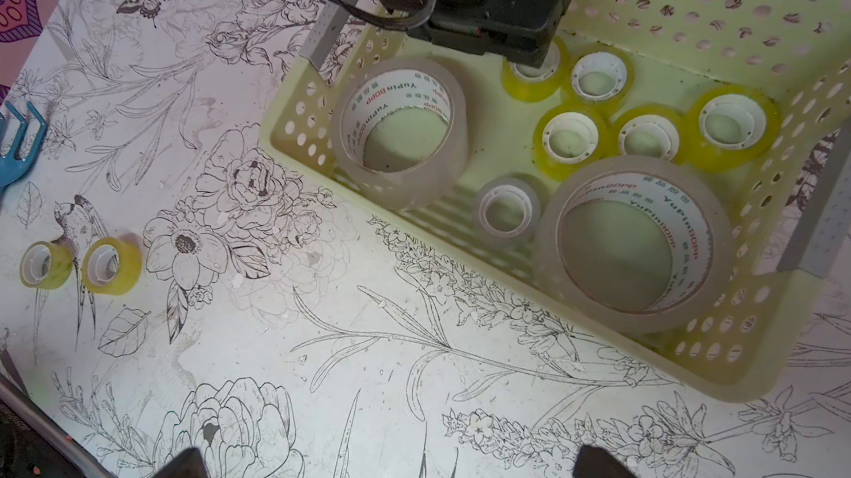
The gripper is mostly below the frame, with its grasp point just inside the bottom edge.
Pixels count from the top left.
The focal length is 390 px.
In the gripper's forward direction, the gap from the tips to the storage box seen at column 743, row 380 measures 6.4cm.
Centering the tool tip on the storage box seen at column 743, row 380 calls for a sideways translation of 15.0cm right.
